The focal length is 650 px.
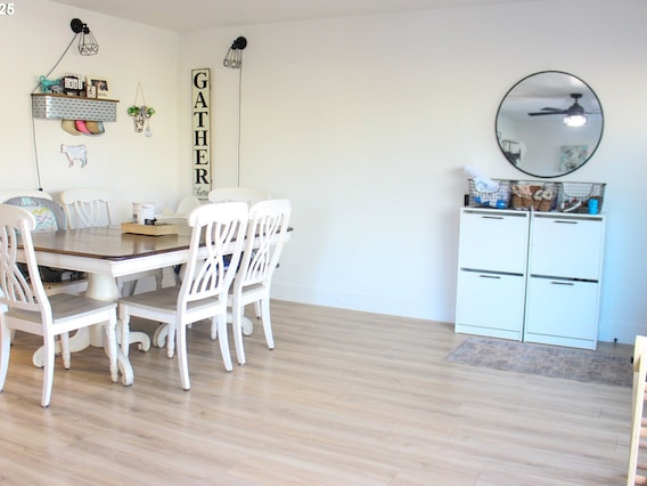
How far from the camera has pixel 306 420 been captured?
9.95 feet

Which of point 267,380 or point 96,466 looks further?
point 267,380

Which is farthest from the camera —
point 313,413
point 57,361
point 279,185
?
point 279,185

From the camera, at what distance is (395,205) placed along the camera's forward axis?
502 cm

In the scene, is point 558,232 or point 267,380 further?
point 558,232

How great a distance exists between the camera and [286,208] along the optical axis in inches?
154

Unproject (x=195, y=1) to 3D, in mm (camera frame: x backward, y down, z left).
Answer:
(-4638, -1719, 914)

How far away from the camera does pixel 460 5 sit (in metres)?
4.58

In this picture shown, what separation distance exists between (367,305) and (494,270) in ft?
3.83

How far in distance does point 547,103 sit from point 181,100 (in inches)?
125

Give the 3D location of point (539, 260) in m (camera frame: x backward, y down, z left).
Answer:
(-4.29, 0.12, -1.43)

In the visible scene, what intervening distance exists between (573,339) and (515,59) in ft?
6.39

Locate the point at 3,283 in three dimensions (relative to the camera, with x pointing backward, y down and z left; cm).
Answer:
(-322, 20, 158)

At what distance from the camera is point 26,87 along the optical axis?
4.57 m

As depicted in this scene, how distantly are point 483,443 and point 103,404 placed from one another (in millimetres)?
1806

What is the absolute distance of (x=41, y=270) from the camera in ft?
13.3

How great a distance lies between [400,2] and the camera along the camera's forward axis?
4568 mm

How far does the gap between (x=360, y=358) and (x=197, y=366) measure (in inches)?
38.6

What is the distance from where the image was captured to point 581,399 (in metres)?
3.36

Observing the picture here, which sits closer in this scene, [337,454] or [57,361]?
[337,454]

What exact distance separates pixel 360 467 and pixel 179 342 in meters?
1.24

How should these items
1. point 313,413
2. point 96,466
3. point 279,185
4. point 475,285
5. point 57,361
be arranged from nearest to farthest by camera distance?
point 96,466
point 313,413
point 57,361
point 475,285
point 279,185

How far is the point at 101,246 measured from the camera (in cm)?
340
